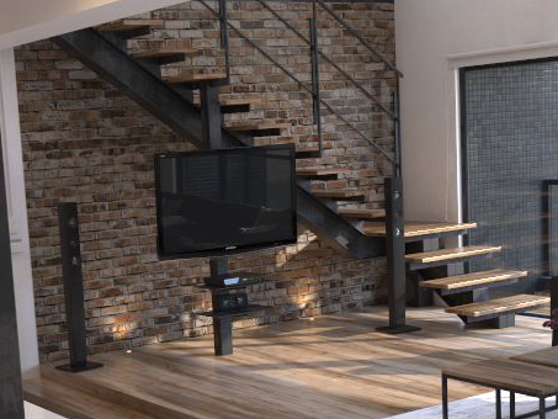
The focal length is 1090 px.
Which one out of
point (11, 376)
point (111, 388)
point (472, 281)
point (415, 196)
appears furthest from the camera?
point (415, 196)

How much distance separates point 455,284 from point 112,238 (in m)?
2.65

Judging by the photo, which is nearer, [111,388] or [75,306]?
[111,388]

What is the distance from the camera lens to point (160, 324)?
28.3ft

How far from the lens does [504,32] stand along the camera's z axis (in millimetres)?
9038

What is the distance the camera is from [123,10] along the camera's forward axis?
5.22m

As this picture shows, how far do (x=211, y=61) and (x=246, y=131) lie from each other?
79cm

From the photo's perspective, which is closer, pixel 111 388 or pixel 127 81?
pixel 111 388

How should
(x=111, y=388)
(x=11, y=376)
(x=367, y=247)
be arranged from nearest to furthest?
(x=11, y=376) < (x=111, y=388) < (x=367, y=247)

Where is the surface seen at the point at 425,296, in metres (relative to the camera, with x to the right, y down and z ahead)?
(1.28, 0.77, 9.78)

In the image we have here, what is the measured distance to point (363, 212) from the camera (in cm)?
888

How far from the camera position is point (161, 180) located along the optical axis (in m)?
7.48

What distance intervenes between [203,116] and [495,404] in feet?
10.3

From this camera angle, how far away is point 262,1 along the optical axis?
7.91 meters

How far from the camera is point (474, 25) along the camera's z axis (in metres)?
9.27

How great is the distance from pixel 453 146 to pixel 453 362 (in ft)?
8.64

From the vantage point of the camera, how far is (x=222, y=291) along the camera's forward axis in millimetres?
7983

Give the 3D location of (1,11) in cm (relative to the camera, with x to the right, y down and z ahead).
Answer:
(-149, -106, 585)

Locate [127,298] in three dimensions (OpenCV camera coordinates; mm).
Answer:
(-1177, 692, 8421)

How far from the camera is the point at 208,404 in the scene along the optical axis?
21.5 ft

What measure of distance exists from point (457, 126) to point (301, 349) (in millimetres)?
2590

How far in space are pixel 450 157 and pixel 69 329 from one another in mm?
3696
